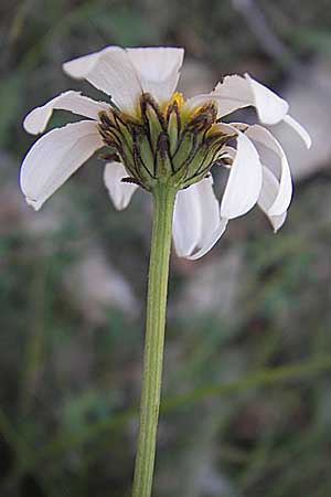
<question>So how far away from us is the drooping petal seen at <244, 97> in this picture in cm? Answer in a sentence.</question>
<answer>The distance from the camera to the drooping petal seen at <244, 97> comes out to 14.1 cm.</answer>
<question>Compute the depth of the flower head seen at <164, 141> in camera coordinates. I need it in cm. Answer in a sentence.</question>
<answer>From the lens, the flower head seen at <164, 141> is about 14.6 cm away.</answer>
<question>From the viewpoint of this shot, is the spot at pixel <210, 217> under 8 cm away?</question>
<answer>no</answer>
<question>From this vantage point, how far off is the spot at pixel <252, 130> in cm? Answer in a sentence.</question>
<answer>The spot at pixel <252, 130> lies at roughly 15.1 cm from the camera.</answer>
